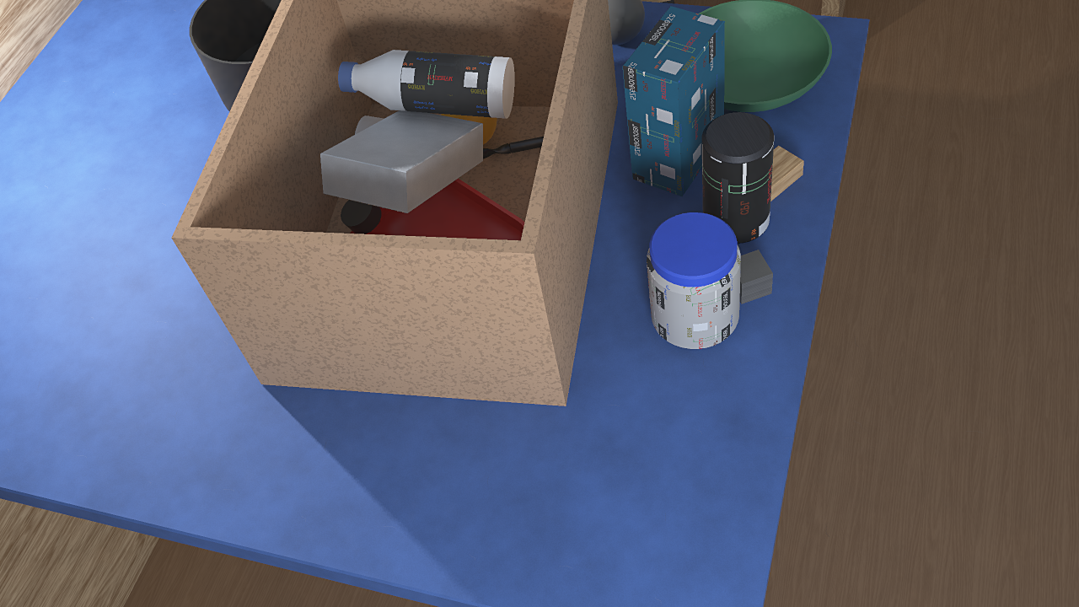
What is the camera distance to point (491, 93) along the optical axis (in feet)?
3.449

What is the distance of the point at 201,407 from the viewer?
3.451 feet

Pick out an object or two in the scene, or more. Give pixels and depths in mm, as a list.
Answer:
- box (673, 97): 1027 mm

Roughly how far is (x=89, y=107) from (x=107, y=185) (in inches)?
5.87

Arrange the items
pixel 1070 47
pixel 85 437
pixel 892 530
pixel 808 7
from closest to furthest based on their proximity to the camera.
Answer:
pixel 85 437 < pixel 892 530 < pixel 1070 47 < pixel 808 7

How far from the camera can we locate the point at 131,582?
1.804 m

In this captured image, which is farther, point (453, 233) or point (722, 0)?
point (722, 0)

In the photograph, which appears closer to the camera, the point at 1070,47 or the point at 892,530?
the point at 892,530

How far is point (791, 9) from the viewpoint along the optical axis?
122.2cm

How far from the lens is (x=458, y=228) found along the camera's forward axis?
3.622ft

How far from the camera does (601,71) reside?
3.610ft

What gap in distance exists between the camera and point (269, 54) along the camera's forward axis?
3.317 ft

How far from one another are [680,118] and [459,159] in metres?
0.216

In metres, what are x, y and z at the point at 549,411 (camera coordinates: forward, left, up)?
(0.998, -0.009, -0.099)

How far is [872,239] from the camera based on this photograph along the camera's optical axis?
80.49 inches

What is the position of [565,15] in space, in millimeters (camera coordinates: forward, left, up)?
(1127, -27, 297)

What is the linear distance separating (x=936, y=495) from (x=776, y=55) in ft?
2.759

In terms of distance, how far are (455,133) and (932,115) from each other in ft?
4.826
